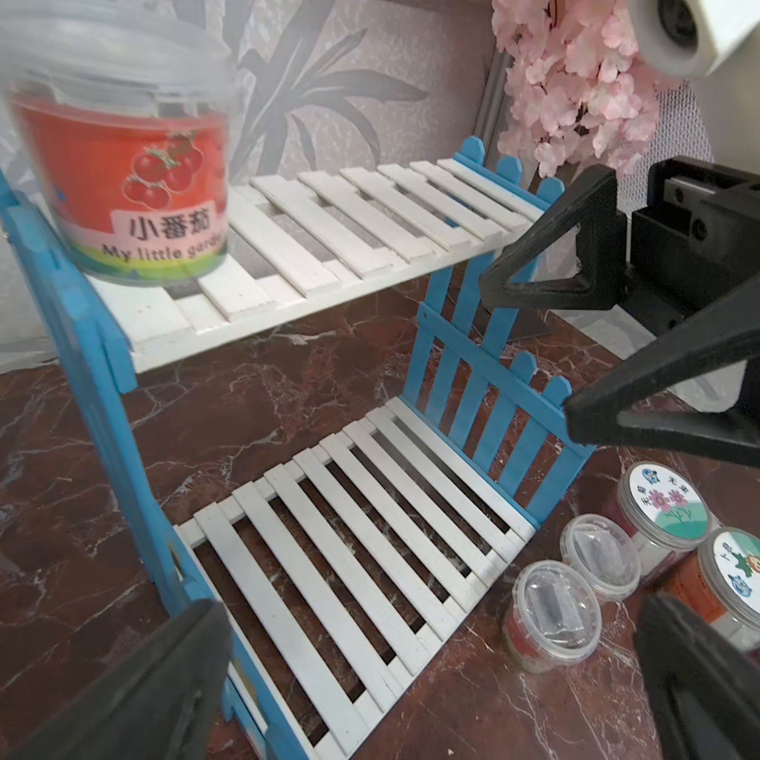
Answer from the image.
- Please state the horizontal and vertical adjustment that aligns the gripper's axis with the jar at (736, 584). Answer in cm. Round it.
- 26 cm right, then 22 cm down
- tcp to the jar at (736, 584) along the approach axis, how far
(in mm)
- 183 mm
